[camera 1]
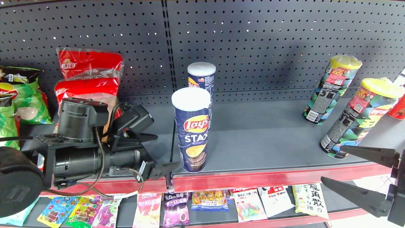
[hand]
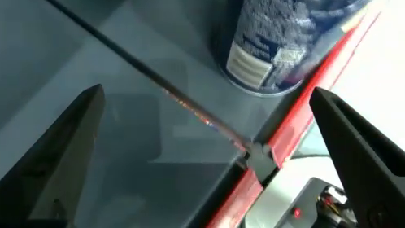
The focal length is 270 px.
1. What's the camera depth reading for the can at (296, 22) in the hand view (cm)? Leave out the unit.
11.5
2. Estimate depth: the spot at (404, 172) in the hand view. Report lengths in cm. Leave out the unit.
8.7
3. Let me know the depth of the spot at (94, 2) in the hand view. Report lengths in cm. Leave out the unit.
20.2
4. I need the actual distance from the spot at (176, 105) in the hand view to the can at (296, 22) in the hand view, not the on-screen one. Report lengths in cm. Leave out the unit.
9.4
